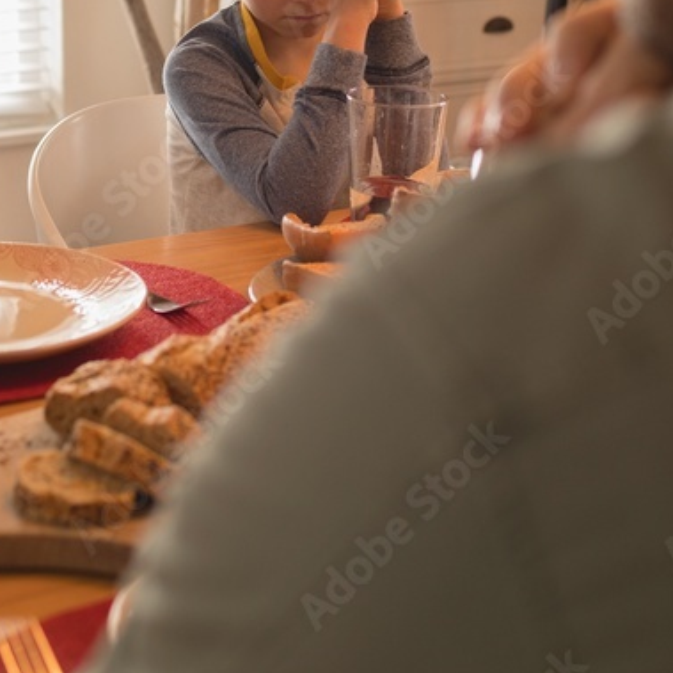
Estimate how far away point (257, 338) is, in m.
1.123
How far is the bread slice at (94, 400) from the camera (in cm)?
107.4
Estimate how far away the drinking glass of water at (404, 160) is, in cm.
156.8
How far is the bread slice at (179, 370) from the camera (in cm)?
109.2
